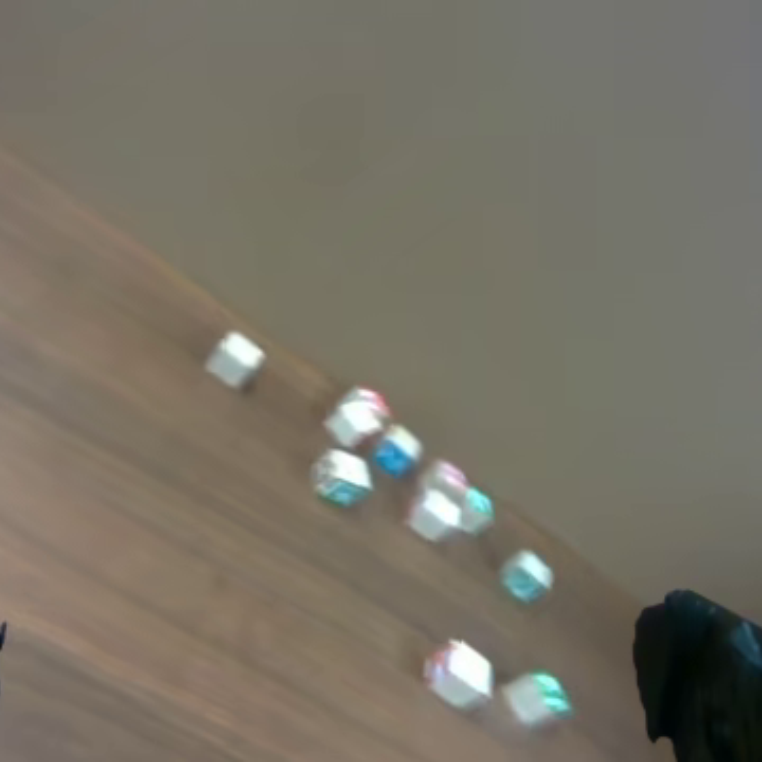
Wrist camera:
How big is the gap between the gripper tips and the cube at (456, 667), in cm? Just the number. 44.1
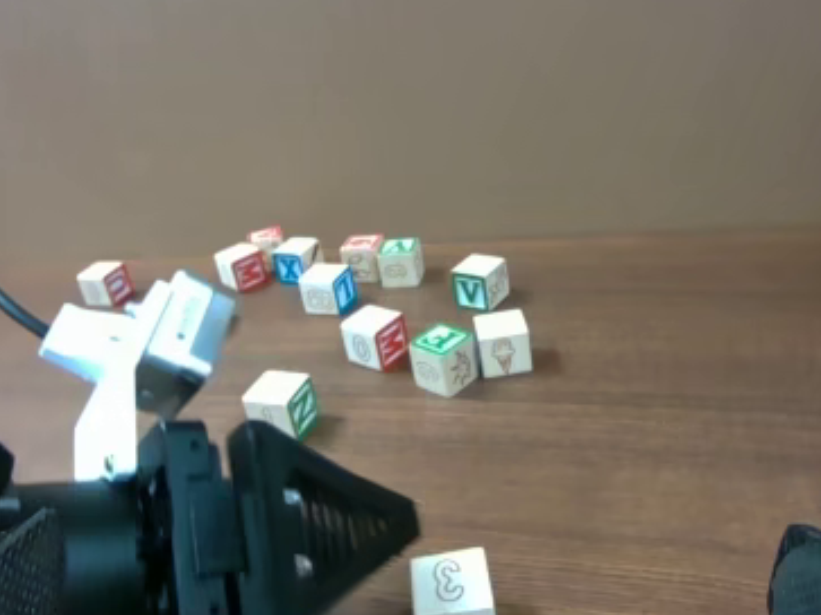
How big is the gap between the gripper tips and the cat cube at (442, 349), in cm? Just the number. 33.8
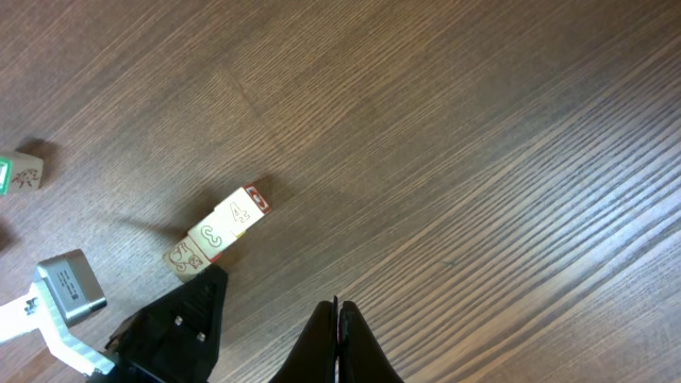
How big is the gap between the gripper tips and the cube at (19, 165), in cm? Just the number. 33.0
